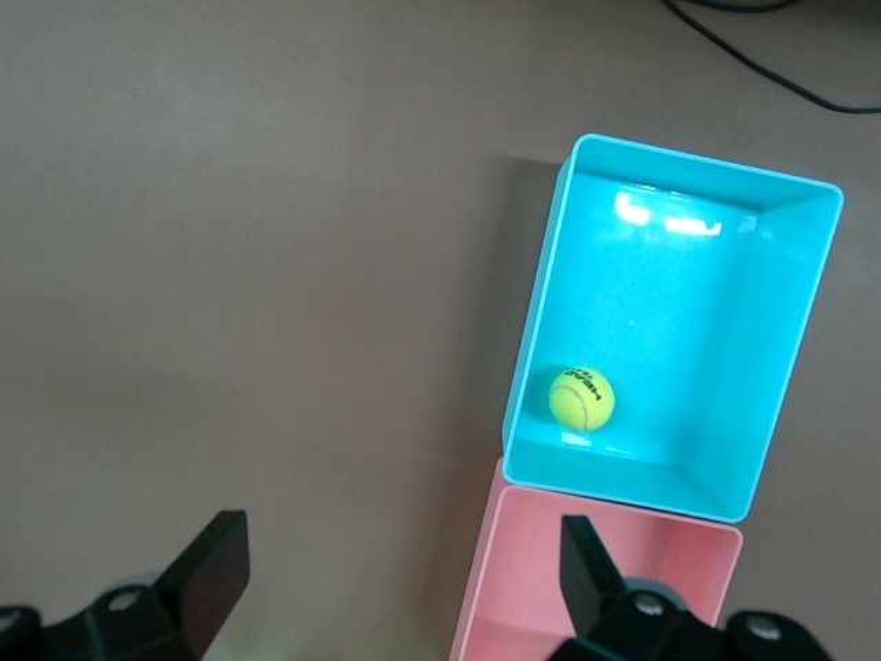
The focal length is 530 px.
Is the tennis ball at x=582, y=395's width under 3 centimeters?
No
